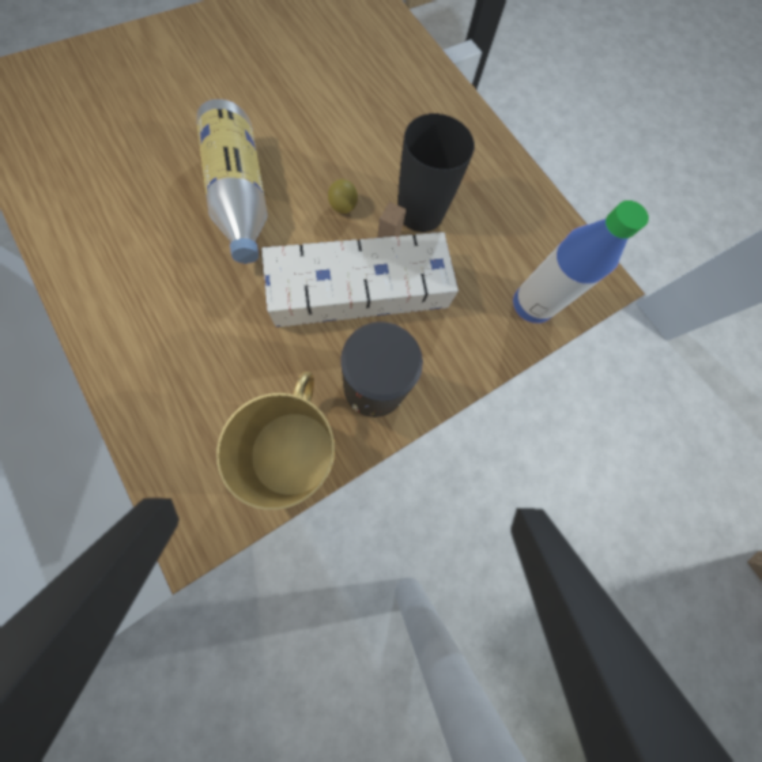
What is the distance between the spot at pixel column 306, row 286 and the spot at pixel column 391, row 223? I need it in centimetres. Approx. 12.7 cm
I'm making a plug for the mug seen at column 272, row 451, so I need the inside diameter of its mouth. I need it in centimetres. Approx. 9.6 cm
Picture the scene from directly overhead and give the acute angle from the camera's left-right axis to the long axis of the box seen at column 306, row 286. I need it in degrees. Approx. 9 degrees
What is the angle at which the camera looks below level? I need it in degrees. Approx. 75 degrees
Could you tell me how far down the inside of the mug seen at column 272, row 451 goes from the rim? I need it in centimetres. Approx. 8.6 cm
